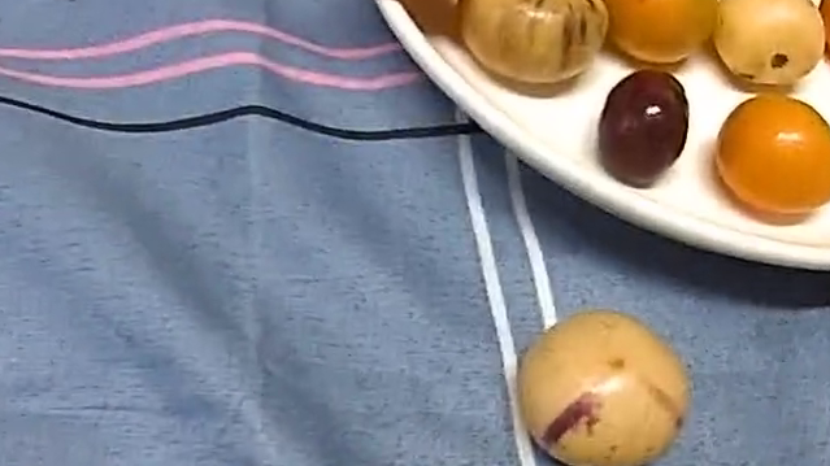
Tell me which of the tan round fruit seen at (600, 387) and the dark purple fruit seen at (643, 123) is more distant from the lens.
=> dark purple fruit
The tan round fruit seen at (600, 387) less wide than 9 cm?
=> Yes
